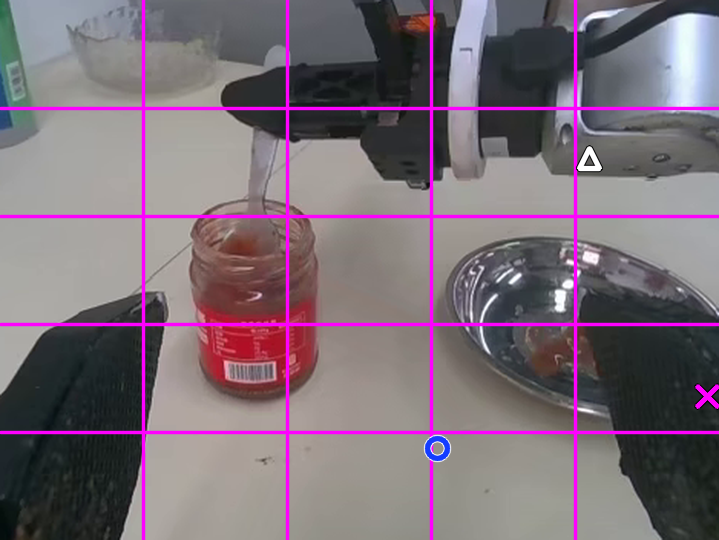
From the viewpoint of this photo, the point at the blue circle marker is 26.4 centimetres away.
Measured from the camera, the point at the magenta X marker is 7.2 centimetres away.
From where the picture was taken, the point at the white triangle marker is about 22.0 centimetres away.
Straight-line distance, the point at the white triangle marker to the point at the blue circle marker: 13.4 centimetres.
